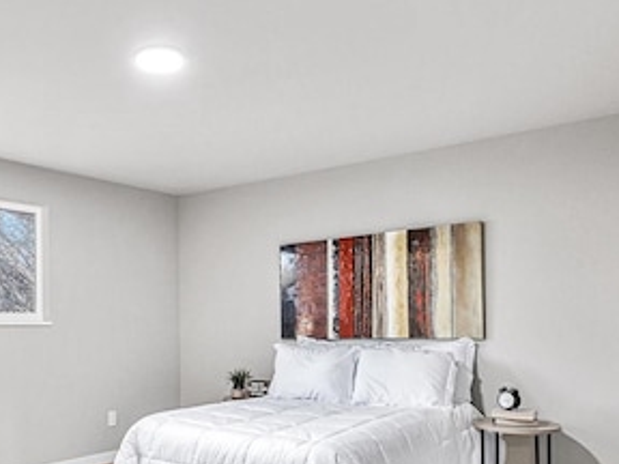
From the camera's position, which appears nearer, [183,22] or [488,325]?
[183,22]

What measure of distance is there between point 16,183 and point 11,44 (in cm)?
215

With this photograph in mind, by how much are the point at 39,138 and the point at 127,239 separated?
1598 millimetres

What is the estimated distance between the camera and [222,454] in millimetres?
3243

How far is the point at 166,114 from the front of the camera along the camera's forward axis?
391 centimetres

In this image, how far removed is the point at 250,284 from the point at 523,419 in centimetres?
240

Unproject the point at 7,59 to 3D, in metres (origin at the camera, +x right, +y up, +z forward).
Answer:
(-1.36, 0.79, 2.95)

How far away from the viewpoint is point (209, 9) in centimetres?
270

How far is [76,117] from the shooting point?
12.5 feet

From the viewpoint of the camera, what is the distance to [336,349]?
4.86 m

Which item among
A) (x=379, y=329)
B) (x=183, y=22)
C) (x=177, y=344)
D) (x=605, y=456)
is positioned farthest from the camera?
(x=177, y=344)

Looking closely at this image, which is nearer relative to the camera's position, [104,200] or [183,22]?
[183,22]

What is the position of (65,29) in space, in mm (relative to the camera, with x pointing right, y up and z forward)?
(-997, 830, 2722)

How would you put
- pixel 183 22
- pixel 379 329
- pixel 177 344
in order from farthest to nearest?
pixel 177 344, pixel 379 329, pixel 183 22

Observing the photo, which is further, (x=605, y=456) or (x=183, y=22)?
(x=605, y=456)

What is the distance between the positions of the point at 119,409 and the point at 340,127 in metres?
2.90

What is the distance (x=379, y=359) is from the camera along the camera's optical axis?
15.0ft

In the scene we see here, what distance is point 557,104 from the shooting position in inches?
165

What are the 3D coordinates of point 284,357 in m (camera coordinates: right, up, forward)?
(-0.19, -0.92, 4.91)

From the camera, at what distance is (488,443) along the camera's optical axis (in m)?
4.46

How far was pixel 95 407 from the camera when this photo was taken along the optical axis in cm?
514

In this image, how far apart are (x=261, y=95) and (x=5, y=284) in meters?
2.41

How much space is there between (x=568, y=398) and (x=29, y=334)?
3590 mm
